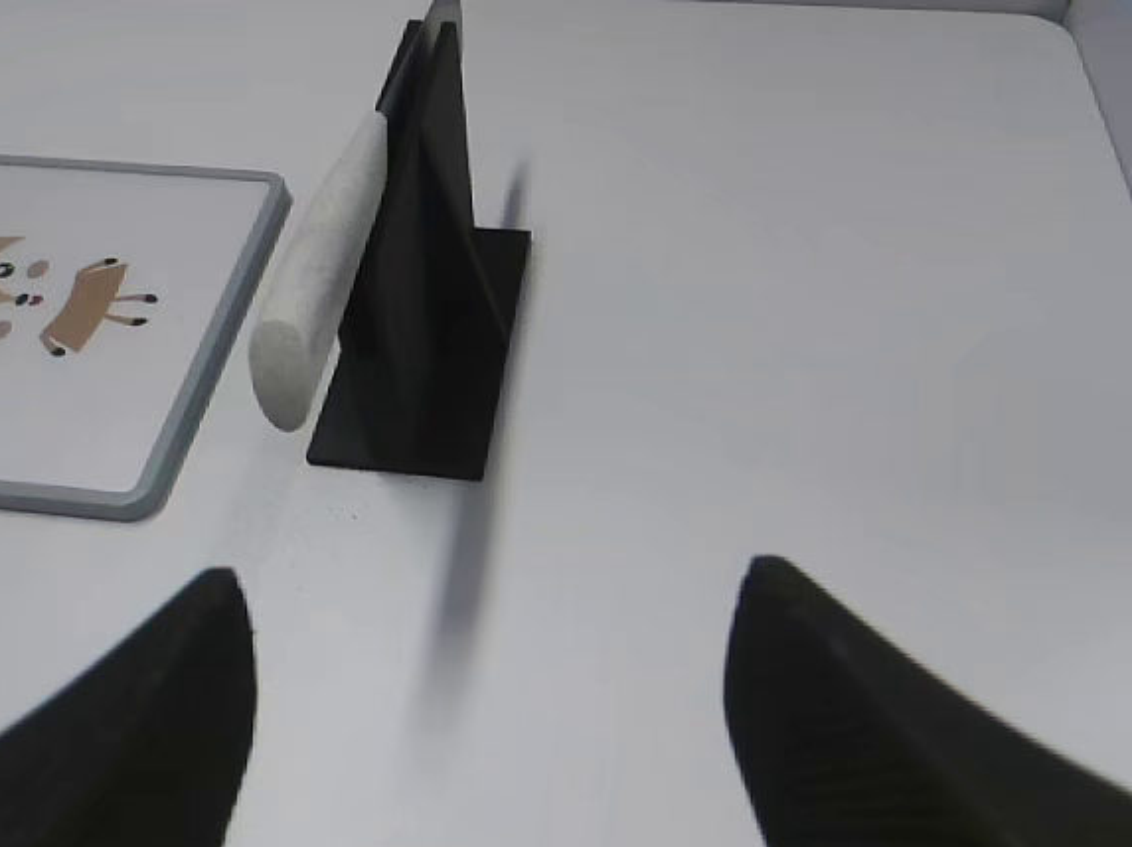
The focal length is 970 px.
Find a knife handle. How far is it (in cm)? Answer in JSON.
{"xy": [313, 277], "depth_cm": 28.5}
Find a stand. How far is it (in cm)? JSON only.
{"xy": [429, 297], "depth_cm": 41.6}
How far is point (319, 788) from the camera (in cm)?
34.2
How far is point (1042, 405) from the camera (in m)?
0.425
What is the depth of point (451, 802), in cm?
33.8
